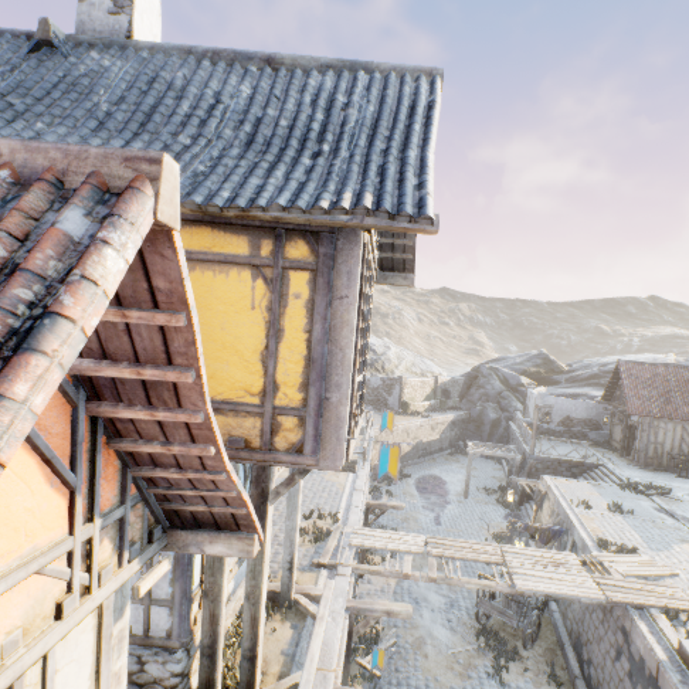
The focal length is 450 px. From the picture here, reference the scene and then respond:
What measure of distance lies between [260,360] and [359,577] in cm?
1401

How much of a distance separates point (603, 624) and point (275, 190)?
1301 centimetres

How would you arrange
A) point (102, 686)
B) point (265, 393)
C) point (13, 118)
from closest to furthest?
point (102, 686), point (265, 393), point (13, 118)

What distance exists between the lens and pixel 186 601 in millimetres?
6422

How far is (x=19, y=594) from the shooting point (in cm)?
291

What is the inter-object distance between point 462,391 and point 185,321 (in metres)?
44.5

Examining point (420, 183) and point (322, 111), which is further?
point (322, 111)

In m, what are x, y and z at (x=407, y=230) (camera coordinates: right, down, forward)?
(0.75, -1.29, 5.33)

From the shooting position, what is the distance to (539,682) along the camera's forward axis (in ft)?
37.1

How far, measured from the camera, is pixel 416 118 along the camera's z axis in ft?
22.2

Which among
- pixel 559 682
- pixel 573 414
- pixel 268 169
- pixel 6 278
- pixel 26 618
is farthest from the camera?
pixel 573 414

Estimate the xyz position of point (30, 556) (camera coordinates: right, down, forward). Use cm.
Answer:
(-200, 137, 300)

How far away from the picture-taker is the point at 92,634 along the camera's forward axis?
13.1ft

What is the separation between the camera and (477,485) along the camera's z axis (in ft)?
96.7

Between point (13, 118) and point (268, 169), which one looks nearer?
point (268, 169)

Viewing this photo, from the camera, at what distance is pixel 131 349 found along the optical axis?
3113mm

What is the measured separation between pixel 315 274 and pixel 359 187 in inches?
46.7

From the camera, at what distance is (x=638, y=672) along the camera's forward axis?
862cm

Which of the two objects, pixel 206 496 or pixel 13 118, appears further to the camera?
pixel 13 118

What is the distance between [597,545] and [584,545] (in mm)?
456

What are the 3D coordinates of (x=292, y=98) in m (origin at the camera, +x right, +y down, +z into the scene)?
(-0.71, -3.57, 7.12)

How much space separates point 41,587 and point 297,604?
7179mm

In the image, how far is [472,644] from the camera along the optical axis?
42.1ft
